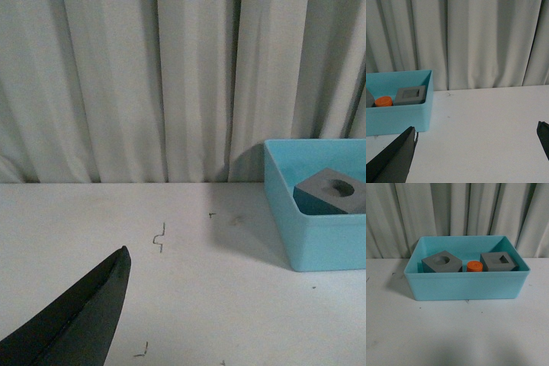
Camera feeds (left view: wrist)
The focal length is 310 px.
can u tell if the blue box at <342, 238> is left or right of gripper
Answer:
right
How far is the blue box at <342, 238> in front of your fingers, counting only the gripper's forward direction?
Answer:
22.1 cm
